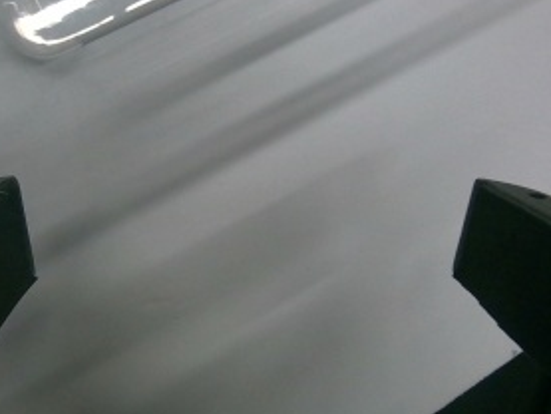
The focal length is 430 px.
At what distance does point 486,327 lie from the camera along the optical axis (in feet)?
0.43

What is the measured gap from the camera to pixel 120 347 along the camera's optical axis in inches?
3.96

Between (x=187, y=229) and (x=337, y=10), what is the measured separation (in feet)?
0.23

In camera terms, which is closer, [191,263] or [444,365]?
[191,263]

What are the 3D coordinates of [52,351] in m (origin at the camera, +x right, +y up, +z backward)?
(-0.053, -0.034, -0.096)

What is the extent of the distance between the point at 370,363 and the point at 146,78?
0.314ft

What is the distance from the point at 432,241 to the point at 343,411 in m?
0.05

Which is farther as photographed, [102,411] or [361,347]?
[361,347]

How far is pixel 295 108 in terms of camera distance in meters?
0.11

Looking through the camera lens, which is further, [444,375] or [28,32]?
[444,375]

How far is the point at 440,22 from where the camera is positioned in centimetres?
12.7

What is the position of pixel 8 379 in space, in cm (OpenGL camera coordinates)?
(-6.3, -4.1, -9.3)

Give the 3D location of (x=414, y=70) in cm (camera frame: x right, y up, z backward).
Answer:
(3.8, 3.7, -12.5)

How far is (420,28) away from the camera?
12.5cm

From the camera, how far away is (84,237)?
9.8 centimetres

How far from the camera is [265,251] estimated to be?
112 mm

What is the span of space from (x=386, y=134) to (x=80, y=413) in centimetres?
10.7

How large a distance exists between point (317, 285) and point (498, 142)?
0.07 meters

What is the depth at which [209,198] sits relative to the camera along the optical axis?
0.352 ft

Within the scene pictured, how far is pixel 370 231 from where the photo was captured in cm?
12.1

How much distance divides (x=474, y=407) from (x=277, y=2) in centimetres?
12.8
